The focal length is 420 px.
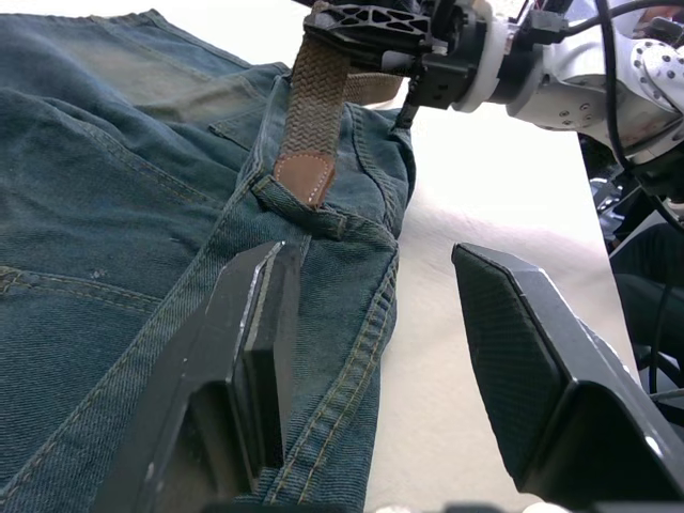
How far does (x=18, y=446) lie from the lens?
13.4cm

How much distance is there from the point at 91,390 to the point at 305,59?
21.4 cm

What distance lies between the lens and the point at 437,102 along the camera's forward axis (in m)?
0.28

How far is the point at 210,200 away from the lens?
0.25m

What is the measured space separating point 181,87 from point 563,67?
11.63 inches

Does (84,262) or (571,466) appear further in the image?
(84,262)

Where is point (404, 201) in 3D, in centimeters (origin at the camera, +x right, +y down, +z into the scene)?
(4.5, -3.7, 28.9)

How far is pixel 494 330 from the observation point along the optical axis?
75 millimetres

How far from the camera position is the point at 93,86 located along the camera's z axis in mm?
291

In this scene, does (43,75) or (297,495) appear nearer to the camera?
(297,495)

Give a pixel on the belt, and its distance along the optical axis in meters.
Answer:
[313,108], 0.256 meters

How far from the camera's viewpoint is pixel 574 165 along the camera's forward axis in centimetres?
49.0

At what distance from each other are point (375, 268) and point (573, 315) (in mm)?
163

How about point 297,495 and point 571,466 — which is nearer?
point 571,466

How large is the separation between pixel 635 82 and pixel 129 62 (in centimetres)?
38.7

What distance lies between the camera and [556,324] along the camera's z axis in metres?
0.06

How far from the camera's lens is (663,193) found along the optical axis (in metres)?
0.30

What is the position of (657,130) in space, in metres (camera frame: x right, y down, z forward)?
(0.206, -0.081, 0.266)
